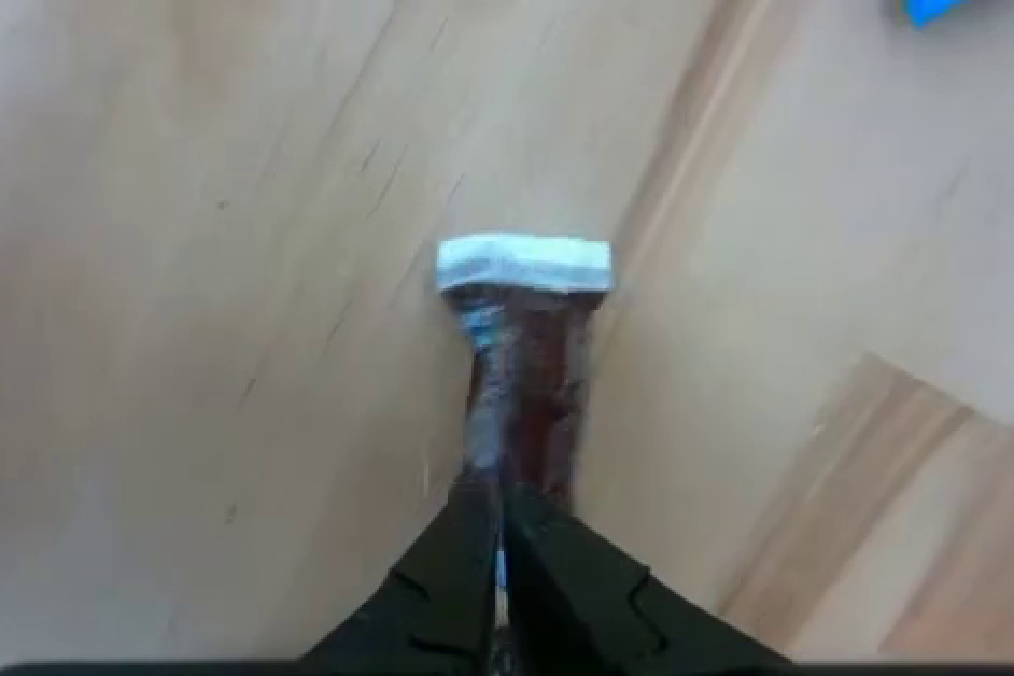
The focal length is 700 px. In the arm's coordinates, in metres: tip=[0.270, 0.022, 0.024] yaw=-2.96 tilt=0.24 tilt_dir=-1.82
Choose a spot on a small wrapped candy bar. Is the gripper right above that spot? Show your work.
Small wrapped candy bar: at (528, 345)
Spot straight below the gripper: (475, 474)
Error right in the image ≈ 0.009 m
Error up in the image ≈ 0.026 m
Image right, in the arm's axes = (cos(yaw), sin(yaw)) = (cos(-2.96), sin(-2.96)) = (-0.984, -0.181)
Image up, in the arm's axes = (-sin(yaw), cos(yaw)) = (0.181, -0.984)
Move = error right × image right + error up × image up = 0.009 × (-0.984, -0.181) + 0.026 × (0.181, -0.984) = (-0.004, -0.027) m
Goal = tip + move = (0.270, 0.022) + (-0.004, -0.027) = (0.266, -0.005) m
Distance to move = √((-0.004)² + (-0.027)²) = 0.027 m
Lined up (within 0.02 m)? 0.027 ≥ 0.02, so no
